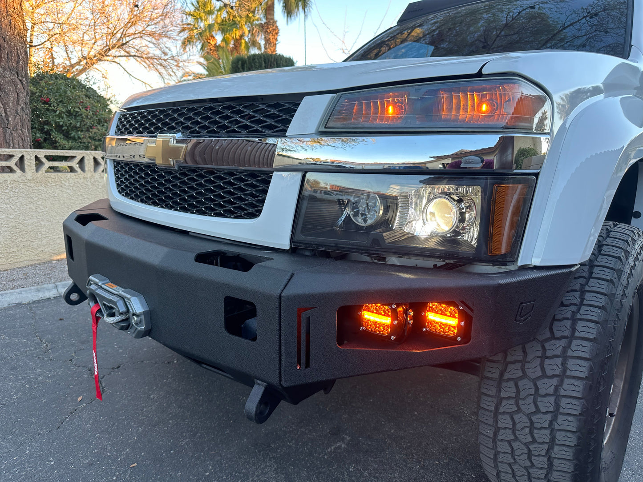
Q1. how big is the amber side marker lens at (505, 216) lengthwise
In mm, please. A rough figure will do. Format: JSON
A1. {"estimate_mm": 131}

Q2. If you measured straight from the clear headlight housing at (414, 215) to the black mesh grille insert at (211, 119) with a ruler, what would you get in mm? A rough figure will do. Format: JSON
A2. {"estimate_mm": 583}

